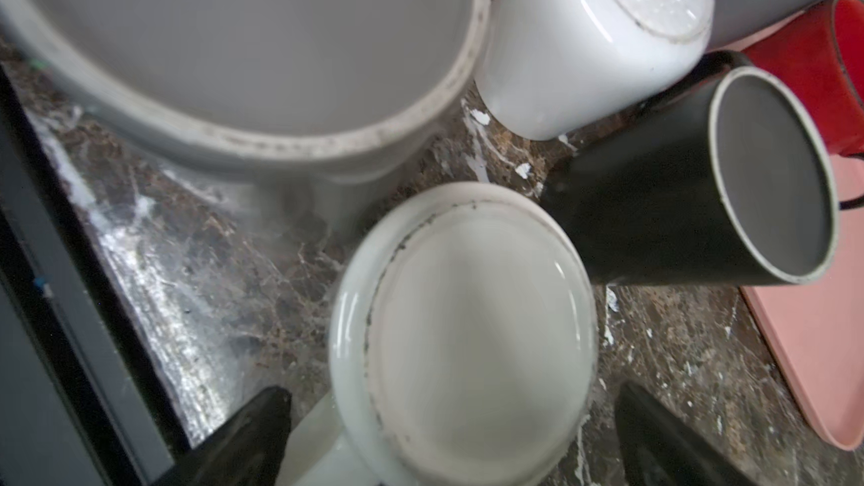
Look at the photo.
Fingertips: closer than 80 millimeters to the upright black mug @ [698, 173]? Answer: No.
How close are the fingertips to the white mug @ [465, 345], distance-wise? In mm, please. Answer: 21
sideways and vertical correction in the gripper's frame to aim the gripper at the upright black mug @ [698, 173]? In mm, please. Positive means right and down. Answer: [85, -47]
